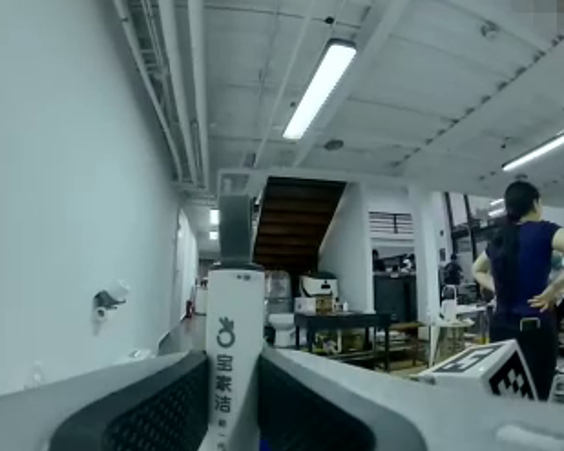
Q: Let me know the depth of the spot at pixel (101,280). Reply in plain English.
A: From where the picture was taken, the spot at pixel (101,280) is about 1.39 meters away.
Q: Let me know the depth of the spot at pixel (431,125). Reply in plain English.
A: From where the picture was taken, the spot at pixel (431,125) is about 3.09 meters away.
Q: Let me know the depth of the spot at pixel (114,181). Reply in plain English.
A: From where the picture was taken, the spot at pixel (114,181) is about 1.56 meters away.
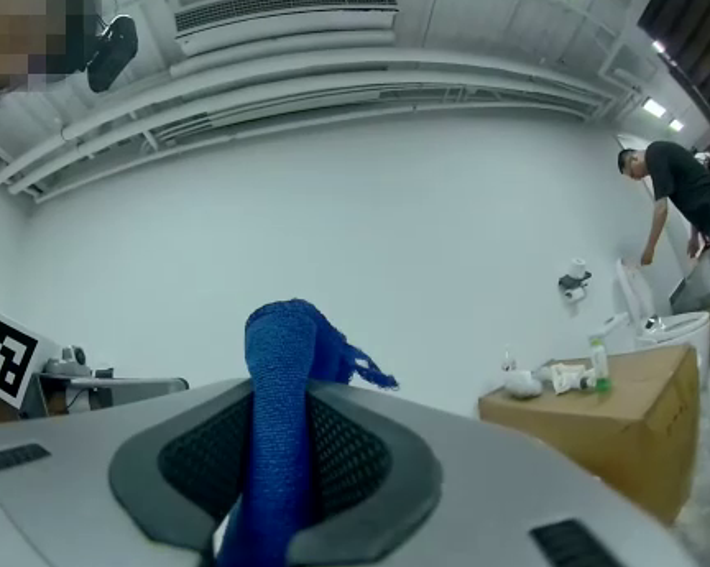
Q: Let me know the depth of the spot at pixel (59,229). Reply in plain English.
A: From where the picture was taken, the spot at pixel (59,229) is about 1.02 meters away.
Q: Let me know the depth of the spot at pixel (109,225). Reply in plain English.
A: From where the picture was taken, the spot at pixel (109,225) is about 1.12 meters away.
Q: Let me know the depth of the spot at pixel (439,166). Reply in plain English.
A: From where the picture was taken, the spot at pixel (439,166) is about 1.63 meters away.
